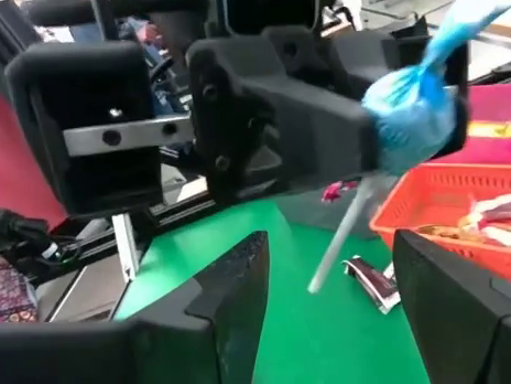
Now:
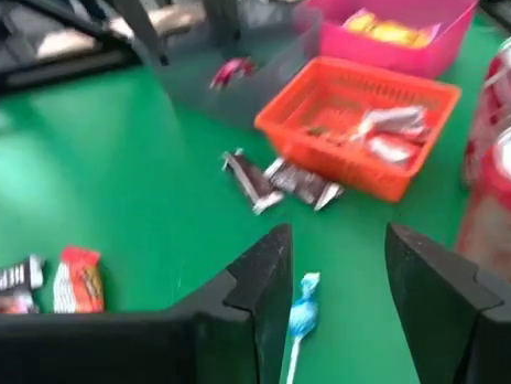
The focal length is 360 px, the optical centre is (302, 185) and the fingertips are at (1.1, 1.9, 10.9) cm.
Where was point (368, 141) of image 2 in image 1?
[483, 230]
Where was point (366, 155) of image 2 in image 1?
[484, 242]
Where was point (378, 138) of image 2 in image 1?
[492, 225]
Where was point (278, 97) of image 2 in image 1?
[385, 203]
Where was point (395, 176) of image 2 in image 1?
out of view
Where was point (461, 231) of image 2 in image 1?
out of view
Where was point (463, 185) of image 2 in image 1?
out of view
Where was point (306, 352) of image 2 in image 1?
out of view
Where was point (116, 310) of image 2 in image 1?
out of view
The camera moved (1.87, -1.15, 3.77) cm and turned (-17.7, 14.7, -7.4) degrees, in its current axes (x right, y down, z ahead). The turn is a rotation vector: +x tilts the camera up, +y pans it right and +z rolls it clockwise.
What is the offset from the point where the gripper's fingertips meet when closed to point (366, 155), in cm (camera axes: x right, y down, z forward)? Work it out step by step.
Match in image 1: (484, 242)
Lens distortion: small, but there's too little parallax to triangulate reliably
Depth by eye: about 32.0 cm
Right of the camera = (x - centre x) * depth / focal length = (366 - 302) * 32.0 / 360 = 5.7 cm
Down from the camera = (y - centre y) * depth / focal length = (155 - 185) * 32.0 / 360 = -2.7 cm
From the fingertips = (right, down, depth) - fingertips = (5.7, -2.7, 32.0) - (1.1, 1.9, 10.9) = (4.6, -4.6, 21.1) cm
Would the fingertips close on that exact spot? no
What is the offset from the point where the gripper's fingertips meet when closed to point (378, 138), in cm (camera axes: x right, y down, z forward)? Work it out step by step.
Match in image 1: (492, 225)
Lens distortion: small
Without the rotation = (492, 225) rotated by (17.7, -14.7, 7.4) degrees = (387, 130)
Shift in x = 387 - 378 = 9 px, too small to triangulate
Depth by eye: about 33.3 cm
Right of the camera = (x - centre x) * depth / focal length = (378 - 302) * 33.3 / 360 = 7.0 cm
Down from the camera = (y - centre y) * depth / focal length = (138 - 185) * 33.3 / 360 = -4.3 cm
From the fingertips = (right, down, depth) - fingertips = (7.0, -4.3, 33.3) - (1.1, 1.9, 10.9) = (5.9, -6.2, 22.4) cm
Would the fingertips close on that exact spot? no
